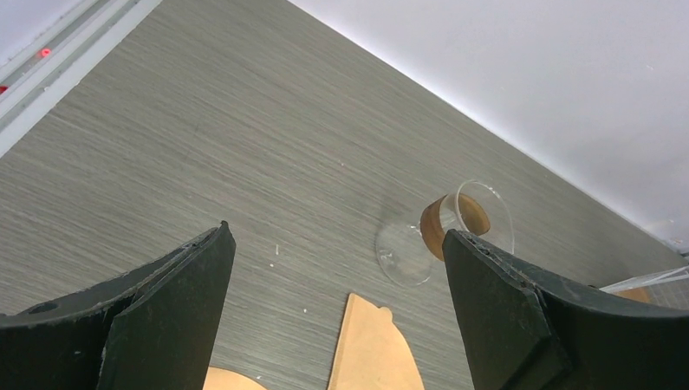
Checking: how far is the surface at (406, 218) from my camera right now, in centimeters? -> Depth: 48.8 centimeters.
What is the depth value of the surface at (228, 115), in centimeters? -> Roughly 42.9 centimeters from the viewpoint.
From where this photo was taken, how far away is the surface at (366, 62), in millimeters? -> The camera is 585 millimeters from the surface at (366, 62).
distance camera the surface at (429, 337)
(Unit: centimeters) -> 42.8 centimeters or so.
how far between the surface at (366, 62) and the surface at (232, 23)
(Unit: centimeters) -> approx 20.5 centimeters
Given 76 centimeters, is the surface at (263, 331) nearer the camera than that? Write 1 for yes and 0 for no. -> 1
